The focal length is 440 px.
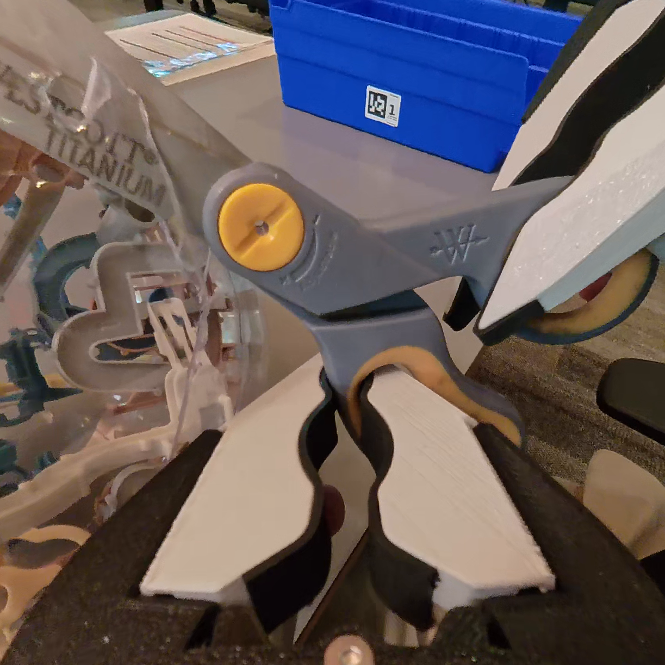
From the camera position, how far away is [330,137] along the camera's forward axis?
50.6 cm

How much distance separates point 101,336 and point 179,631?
0.231ft

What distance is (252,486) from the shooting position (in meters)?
0.08

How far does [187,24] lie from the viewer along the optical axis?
0.77m

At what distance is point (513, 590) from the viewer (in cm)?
5.8

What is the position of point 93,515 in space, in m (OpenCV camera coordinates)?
(-0.061, 0.048, 0.111)

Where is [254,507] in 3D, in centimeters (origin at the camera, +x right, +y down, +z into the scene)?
(-1.3, 3.1, 7.3)

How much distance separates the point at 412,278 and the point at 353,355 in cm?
2.4

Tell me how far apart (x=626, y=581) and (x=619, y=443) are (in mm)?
1257

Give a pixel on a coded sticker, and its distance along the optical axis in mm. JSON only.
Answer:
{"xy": [382, 106], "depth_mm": 496}

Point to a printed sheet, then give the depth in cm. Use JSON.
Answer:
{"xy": [186, 44], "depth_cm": 70.2}

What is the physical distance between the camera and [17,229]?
95mm

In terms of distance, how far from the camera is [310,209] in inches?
3.68

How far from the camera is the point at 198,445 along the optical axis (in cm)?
8.9

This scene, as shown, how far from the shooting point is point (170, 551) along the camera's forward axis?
6.6 centimetres
